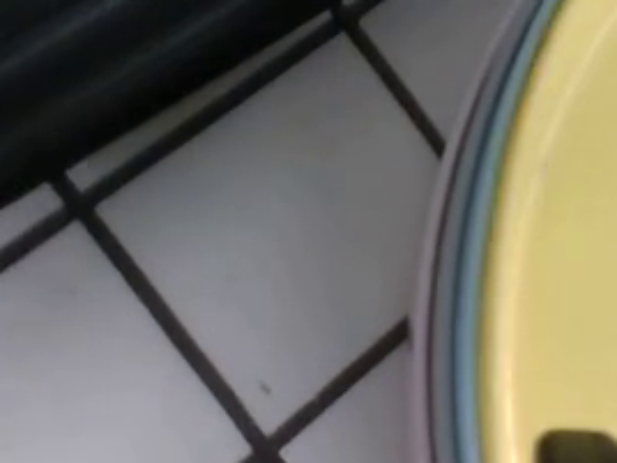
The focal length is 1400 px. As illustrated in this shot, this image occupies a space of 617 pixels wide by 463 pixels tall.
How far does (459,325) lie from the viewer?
162mm

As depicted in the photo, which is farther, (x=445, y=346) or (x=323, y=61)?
(x=323, y=61)

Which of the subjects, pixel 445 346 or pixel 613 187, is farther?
pixel 613 187

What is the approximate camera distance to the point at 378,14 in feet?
0.68

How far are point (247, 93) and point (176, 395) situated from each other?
0.142 ft

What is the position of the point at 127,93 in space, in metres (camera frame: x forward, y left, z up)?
(0.183, 0.023, 0.018)

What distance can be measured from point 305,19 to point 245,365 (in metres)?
0.05

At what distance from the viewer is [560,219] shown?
18.5cm

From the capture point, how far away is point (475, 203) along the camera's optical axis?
165 millimetres

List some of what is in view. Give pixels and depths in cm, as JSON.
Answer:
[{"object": "light blue plate", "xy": [480, 236], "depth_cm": 16.3}]

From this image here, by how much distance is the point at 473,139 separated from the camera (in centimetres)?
17.0

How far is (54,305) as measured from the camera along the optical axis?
0.586 ft

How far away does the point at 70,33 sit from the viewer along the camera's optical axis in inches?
6.97

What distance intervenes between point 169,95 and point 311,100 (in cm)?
2.2

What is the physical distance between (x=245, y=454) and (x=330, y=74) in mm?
56

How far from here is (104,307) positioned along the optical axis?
0.18 m

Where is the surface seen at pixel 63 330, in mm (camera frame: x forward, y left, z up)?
(179, 31, -12)
